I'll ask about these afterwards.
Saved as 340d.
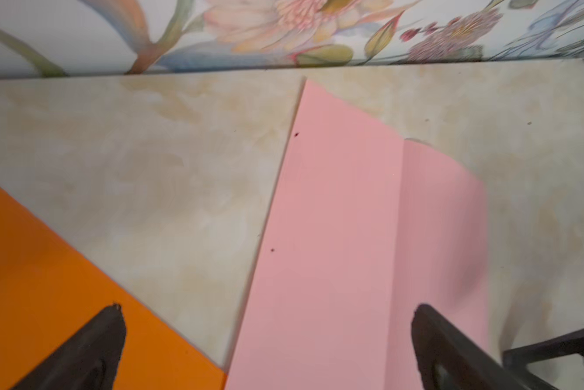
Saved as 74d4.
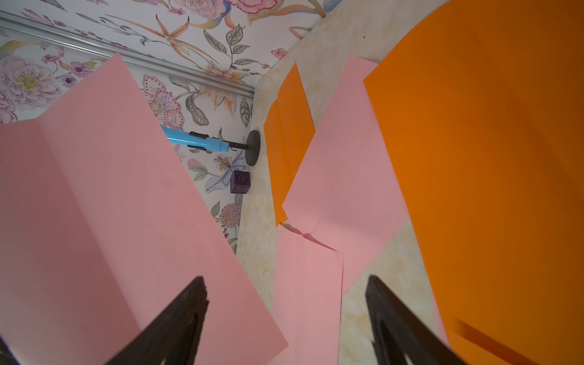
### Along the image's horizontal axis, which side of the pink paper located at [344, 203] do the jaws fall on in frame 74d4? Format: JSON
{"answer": "left"}

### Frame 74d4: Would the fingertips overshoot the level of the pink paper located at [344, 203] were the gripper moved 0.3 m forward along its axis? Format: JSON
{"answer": true}

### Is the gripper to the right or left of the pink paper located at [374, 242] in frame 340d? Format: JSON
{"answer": "left"}

